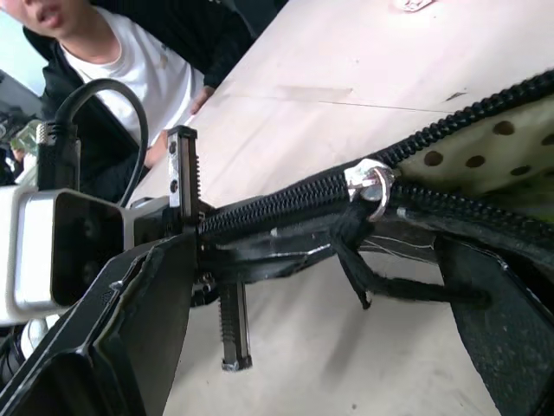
1. Of the white shirt seen at <138, 65> and the zipper seen at <286, 199>, which one is farther from the camera? Answer in a sentence.
The farther one is the white shirt.
2. What is the distance between the camera and pixel <310, 394>? Answer in a sentence.
I'd estimate 189 millimeters.
3. What's the camera depth reading for pixel <347, 71>? Tell me briefly.
357 millimeters or so.
4. Estimate how far from the lens pixel <272, 33> is. Answer in a sentence.
Its depth is about 593 millimeters.
5. Pick the farther one: pixel <72, 161> or pixel <308, 53>. Answer in a sentence.
Pixel <308, 53>, it's more distant.
6. Depth to pixel <400, 252>, please. Answer in a sentence.
That's 97 millimeters.
7. How far is pixel <434, 211> from me, looking through this camera? Tell me briefly.
69 millimeters, roughly.
